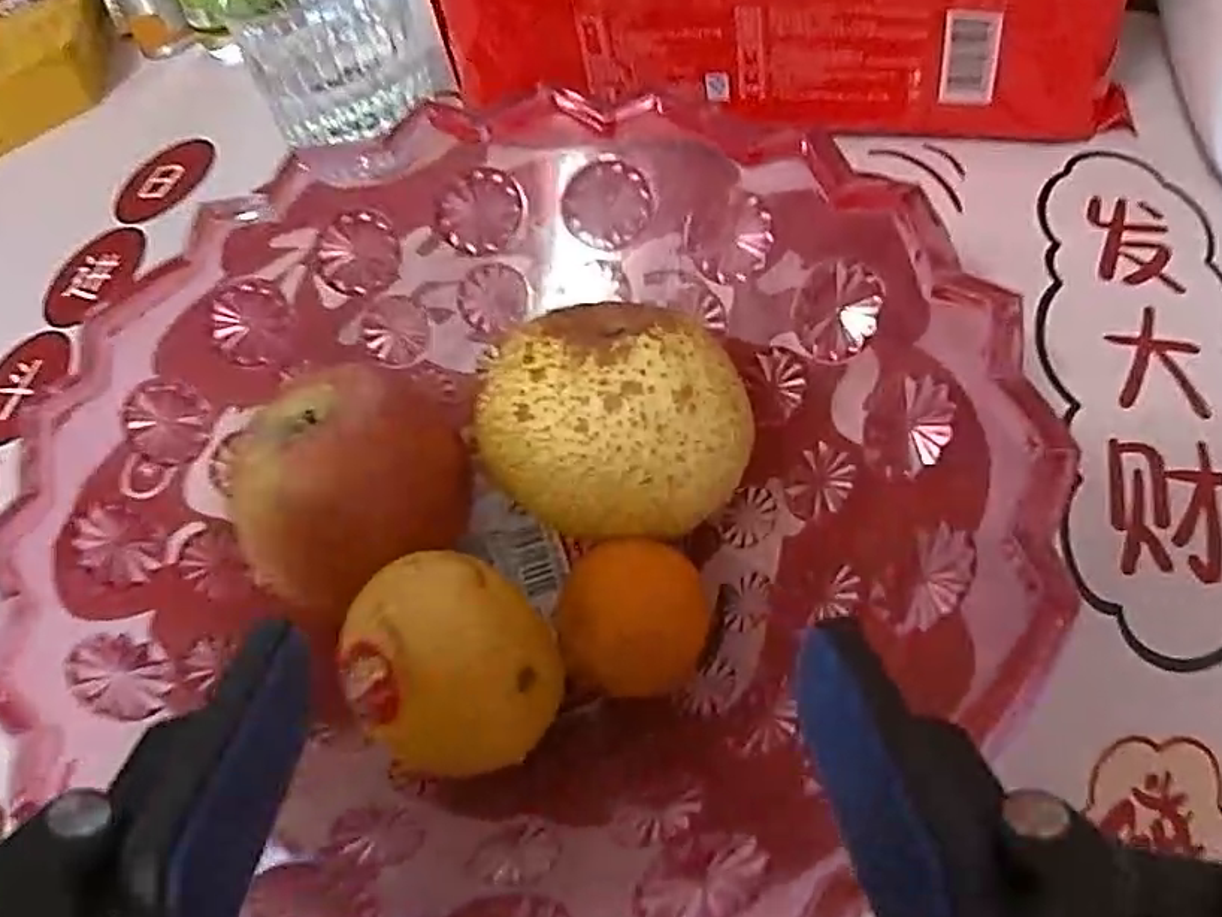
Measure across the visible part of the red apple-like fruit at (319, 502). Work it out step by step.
Actual span: about 6.5 cm
Opposite edges: (247, 556), (444, 411)
Span in the image = sqrt((444 - 247)^2 + (556 - 411)^2) = 245 px
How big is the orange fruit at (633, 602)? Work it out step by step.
Actual span: about 3.8 cm
Opposite edges: (633, 539), (633, 696)
Span in the image = 696 - 539 = 157 px
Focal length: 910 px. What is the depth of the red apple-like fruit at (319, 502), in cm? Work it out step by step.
Distance = focal length * actual span / span in the image = 910 * 6.5 / 245 = 24.1 cm
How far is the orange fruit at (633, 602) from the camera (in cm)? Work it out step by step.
Distance = focal length * actual span / span in the image = 910 * 3.8 / 157 = 22.0 cm
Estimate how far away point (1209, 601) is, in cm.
21.3
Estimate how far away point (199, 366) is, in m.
0.277
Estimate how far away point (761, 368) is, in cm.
26.3
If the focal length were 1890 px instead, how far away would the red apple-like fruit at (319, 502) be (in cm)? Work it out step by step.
Distance = focal length * actual span / span in the image = 1890 * 6.5 / 245 = 50.1 cm
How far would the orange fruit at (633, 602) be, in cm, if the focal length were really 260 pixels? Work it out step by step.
Distance = focal length * actual span / span in the image = 260 * 3.8 / 157 = 6.3 cm
